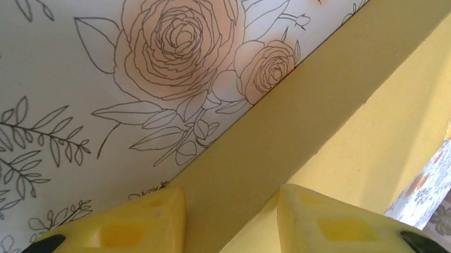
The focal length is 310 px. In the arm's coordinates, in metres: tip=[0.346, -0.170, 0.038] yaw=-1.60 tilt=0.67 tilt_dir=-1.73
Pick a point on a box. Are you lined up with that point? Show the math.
Box: at (349, 97)
Spot straight below the gripper: (232, 200)
Offset right in the picture ≈ 0.044 m
Offset up in the picture ≈ 0.022 m
Picture right, in the arm's axes = (cos(yaw), sin(yaw)) = (cos(-1.60), sin(-1.60)) = (-0.029, -1.000)
Picture up, in the arm's axes = (-sin(yaw), cos(yaw)) = (1.000, -0.029)
Move = offset right · picture right + offset up · picture up = 0.044 · (-0.029, -1.000) + 0.022 · (1.000, -0.029) = (0.021, -0.045) m
New position = tip + move = (0.346, -0.170) + (0.021, -0.045) = (0.367, -0.215) m
Length of the move = √(0.021² + (-0.045)²) = 0.050 m
Lined up (within 0.02 m)? 0.050 ≥ 0.02, so no
